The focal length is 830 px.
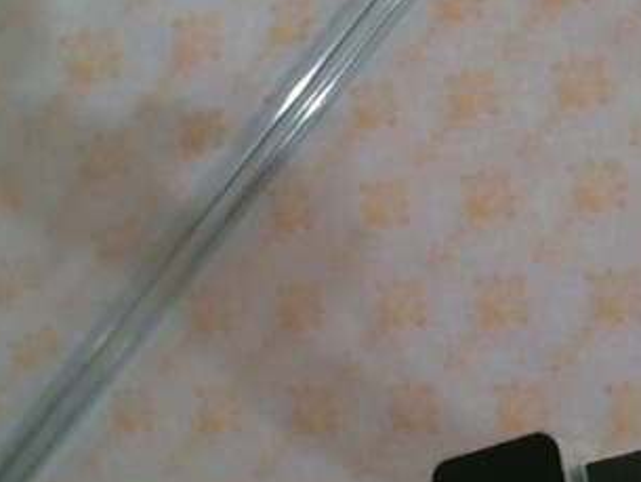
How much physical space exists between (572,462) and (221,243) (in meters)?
0.627

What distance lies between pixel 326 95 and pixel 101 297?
28.0cm

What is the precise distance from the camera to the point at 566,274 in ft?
2.194

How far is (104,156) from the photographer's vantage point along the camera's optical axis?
2.270 ft

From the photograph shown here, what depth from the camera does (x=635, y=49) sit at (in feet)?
2.252

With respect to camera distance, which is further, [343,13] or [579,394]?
[343,13]

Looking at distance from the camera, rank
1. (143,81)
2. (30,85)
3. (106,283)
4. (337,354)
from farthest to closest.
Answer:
(106,283), (337,354), (143,81), (30,85)

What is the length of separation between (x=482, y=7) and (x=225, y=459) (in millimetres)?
471

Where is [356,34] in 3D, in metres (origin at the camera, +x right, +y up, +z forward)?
(0.035, 0.186, 0.779)

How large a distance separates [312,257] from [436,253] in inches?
4.66

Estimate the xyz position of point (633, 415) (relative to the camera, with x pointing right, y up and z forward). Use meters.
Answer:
(0.247, -0.137, 0.620)

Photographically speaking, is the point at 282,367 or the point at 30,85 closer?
the point at 30,85

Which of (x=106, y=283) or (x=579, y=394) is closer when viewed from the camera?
(x=579, y=394)

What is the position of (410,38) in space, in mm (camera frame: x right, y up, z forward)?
(85, 183, 776)

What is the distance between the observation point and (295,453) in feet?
2.401

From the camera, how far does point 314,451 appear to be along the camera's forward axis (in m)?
0.725

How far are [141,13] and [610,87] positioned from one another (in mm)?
375

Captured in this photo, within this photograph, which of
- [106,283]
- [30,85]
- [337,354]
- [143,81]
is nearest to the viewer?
[30,85]

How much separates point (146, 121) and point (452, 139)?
25.9 cm

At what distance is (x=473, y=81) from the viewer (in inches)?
29.19

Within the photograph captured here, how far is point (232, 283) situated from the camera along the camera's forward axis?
2.612 ft

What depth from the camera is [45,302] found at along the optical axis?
0.746 meters

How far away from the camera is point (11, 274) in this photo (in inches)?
27.57
